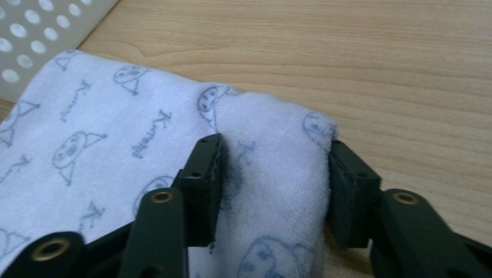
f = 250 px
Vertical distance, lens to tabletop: 108 millimetres.
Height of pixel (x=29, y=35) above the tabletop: 31 millimetres.
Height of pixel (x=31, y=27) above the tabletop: 33 millimetres.
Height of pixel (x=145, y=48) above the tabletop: 0 millimetres.
